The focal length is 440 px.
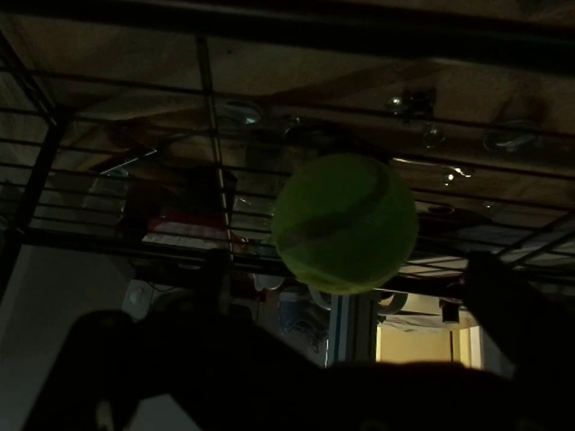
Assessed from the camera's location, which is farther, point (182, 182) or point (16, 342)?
point (16, 342)

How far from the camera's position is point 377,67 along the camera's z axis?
0.331m

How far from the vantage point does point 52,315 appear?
8.334 ft

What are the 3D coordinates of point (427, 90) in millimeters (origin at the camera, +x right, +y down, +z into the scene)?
(109, -98, 351)

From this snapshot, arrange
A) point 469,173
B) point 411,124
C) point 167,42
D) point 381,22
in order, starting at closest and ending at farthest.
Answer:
1. point 381,22
2. point 167,42
3. point 411,124
4. point 469,173

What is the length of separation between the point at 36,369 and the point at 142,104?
2.578 metres

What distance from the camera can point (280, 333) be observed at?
1047 millimetres

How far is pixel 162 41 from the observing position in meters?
0.322

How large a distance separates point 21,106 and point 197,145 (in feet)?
0.595

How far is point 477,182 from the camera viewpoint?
1.545 ft

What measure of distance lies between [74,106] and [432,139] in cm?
33.8

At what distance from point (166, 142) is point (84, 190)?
0.165 metres

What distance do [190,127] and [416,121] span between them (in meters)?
0.208

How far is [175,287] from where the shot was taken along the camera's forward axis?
1137 mm

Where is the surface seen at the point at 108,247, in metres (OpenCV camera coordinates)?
(-0.160, 0.029, 0.383)

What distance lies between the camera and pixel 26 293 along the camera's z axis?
2.567 meters

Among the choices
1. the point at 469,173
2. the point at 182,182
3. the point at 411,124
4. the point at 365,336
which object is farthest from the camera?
the point at 365,336

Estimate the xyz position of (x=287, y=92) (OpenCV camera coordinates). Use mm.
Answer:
(0, -101, 361)

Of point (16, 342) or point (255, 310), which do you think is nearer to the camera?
point (255, 310)

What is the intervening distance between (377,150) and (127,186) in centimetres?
30.0

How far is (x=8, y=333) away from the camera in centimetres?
244.1

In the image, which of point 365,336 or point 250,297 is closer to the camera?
point 365,336

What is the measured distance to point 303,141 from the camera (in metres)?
0.423
